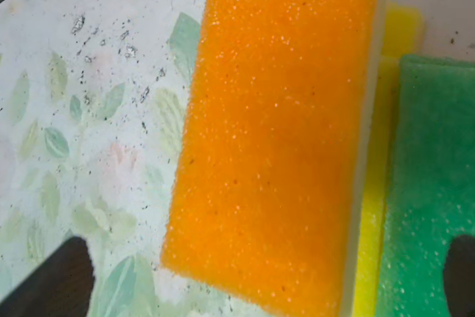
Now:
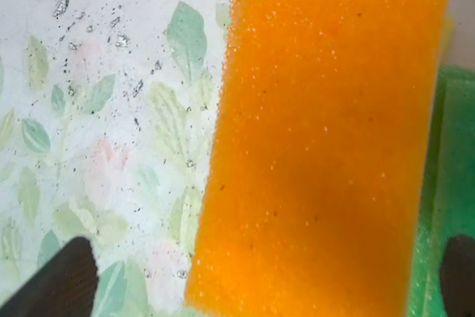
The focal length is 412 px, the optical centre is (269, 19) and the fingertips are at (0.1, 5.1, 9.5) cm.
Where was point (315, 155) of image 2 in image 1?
[267, 128]
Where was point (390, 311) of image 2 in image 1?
[330, 262]
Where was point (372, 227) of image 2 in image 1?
[315, 188]
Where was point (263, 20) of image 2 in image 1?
[226, 14]
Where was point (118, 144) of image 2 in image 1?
[128, 146]
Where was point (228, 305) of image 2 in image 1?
[196, 265]
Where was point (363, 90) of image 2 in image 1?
[307, 69]
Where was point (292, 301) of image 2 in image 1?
[249, 258]
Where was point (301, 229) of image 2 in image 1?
[256, 194]
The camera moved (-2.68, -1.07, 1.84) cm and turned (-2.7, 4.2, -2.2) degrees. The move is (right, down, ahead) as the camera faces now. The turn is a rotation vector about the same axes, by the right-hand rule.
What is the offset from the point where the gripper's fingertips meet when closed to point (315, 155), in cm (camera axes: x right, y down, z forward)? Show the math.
Match in image 1: (267, 128)
Lens distortion: small
Corrected for the turn = (267, 128) rotated by (2.7, -4.2, 2.2) degrees = (233, 107)
Shift in x = 233 − 315 = -82 px
Pixels from centre = 233 − 269 = -36 px
Depth = (focal length × move right − pixels from centre × move ahead) / shift = (412 × (-2.68) − (-36) × 1.84) / (-82) = (-1104.16 − (-66.24)) / (-82) = -1037.92 / (-82) = 12.7 cm
Right of the camera ≈ 1.4 cm
Down from the camera ≈ 3.9 cm
Offset = (right, down, depth) − fingertips = (1.4, 3.9, 12.7) − (0.1, 5.1, 9.5) = (1.3, -1.2, 3.2) cm
Is that point where the fingertips would close? no
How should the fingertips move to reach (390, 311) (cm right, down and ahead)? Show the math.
Match in image 1: (330, 262)
Lens distortion: small
Corrected for the turn = (330, 262) rotated by (2.7, -4.2, 2.2) degrees = (290, 236)
Shift in x = 290 − 390 = -100 px
Pixels from centre = 290 − 269 = 21 px
Depth = (focal length × move right − pixels from centre × move ahead) / shift = (412 × (-2.68) − 21 × 1.84) / (-100) = (-1104.16 − 38.64) / (-100) = -1142.8 / (-100) = 11.4 cm
Right of the camera ≈ 3.4 cm
Down from the camera ≈ 7.5 cm
Offset = (right, down, depth) − fingertips = (3.4, 7.5, 11.4) − (0.1, 5.1, 9.5) = (3.3, 2.4, 1.9) cm
Is that point where the fingertips would close? no
